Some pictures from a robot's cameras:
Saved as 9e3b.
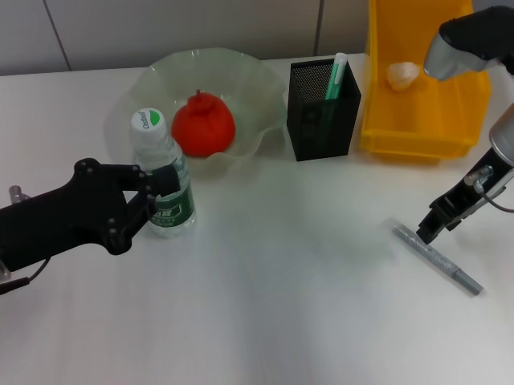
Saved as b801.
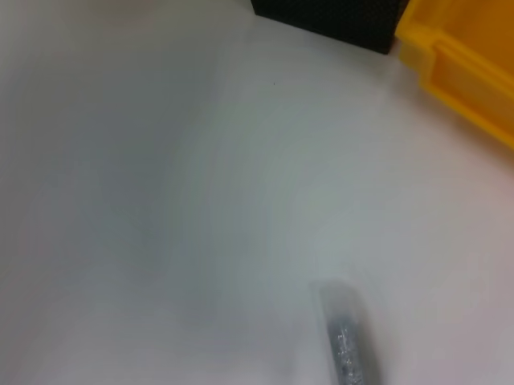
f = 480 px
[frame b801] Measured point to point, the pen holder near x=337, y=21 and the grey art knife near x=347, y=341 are 14.6 cm apart.
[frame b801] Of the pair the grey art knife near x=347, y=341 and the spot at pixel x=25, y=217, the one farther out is the spot at pixel x=25, y=217.
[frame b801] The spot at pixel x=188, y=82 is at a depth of 25.1 cm.
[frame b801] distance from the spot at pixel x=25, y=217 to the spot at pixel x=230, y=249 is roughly 10.9 cm
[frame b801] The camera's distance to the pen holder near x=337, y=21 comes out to 22.5 cm.
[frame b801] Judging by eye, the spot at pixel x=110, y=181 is 24.9 cm from the camera.
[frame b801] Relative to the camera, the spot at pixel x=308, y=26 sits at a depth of 23.9 cm.
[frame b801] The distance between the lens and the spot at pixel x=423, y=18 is 17.2 cm.
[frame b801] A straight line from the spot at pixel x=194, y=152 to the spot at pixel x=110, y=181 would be 4.6 cm long.
